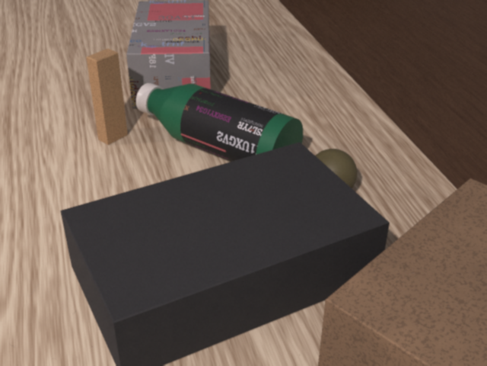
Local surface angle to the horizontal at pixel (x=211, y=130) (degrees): 69
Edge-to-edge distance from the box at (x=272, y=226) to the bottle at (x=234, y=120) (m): 0.02
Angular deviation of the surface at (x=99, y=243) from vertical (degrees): 90
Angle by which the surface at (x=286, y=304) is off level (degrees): 90
